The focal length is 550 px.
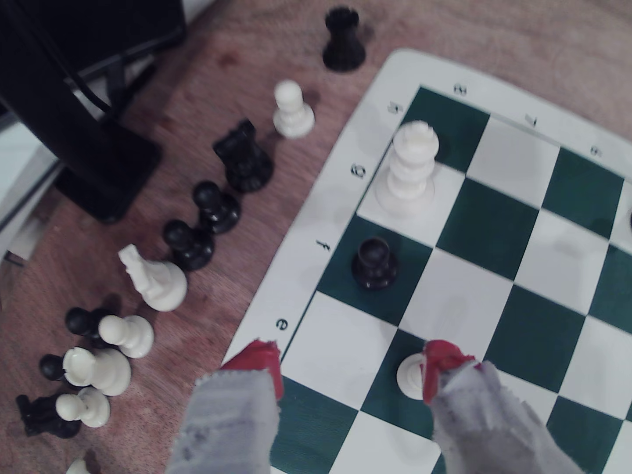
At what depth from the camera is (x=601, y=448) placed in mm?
193

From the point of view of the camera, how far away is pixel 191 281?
9.19 inches

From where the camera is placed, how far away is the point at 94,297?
0.236m

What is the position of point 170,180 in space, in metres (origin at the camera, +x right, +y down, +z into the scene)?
(-0.071, -0.027, 0.251)

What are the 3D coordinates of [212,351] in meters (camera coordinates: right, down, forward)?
(-0.045, 0.049, 0.223)

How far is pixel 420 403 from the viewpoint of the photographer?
20.8cm

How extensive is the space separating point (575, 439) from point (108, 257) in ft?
0.751

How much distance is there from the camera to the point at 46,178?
24.6 cm

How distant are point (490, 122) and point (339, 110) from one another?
73 mm

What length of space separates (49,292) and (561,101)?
280mm

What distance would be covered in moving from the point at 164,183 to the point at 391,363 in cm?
13.5

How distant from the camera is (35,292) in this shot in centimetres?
24.0

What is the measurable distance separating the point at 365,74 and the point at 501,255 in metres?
0.112

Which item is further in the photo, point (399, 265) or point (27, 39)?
point (399, 265)

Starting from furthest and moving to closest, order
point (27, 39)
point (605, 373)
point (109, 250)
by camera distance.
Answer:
point (109, 250), point (605, 373), point (27, 39)

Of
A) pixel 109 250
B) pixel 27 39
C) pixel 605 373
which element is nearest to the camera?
pixel 27 39

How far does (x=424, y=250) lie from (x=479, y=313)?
0.118 feet

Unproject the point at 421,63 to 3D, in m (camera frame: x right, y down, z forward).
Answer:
(0.052, -0.089, 0.260)

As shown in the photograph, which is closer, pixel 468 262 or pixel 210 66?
pixel 468 262

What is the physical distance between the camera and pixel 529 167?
237 mm

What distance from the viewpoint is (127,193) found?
0.802ft

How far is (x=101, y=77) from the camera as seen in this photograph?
0.279 meters

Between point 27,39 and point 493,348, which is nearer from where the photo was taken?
point 27,39
